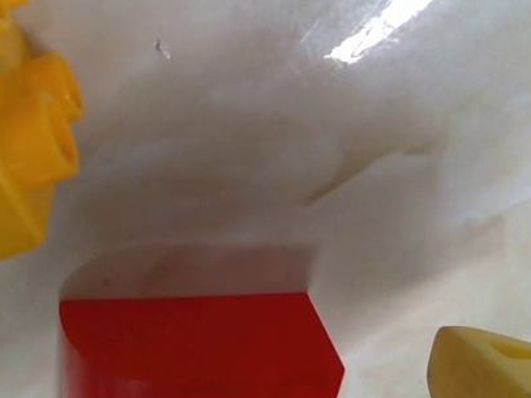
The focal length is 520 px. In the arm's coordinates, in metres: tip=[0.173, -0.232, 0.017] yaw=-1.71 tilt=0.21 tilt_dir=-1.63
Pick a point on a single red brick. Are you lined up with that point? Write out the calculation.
Single red brick: at (196, 366)
Spot straight below the gripper: (211, 348)
Offset right in the picture ≈ -0.005 m
Offset up in the picture ≈ 0.006 m, ignoring height (the point only appears below the landing spot because of the viewpoint)
Picture right, in the arm's axes = (cos(yaw), sin(yaw)) = (cos(-1.71), sin(-1.71)) = (-0.139, -0.990)
Picture up, in the arm's axes = (-sin(yaw), cos(yaw)) = (0.990, -0.139)
Move = offset right × picture right + offset up × picture up = -0.005 × (-0.139, -0.990) + 0.006 × (0.990, -0.139) = (0.007, 0.004) m
New position = tip + move = (0.173, -0.232) + (0.007, 0.004) = (0.180, -0.228) m
Length of the move = √(0.007² + 0.004²) = 0.008 m
Lined up (within 0.02 m)? 0.008 < 0.02, so yes
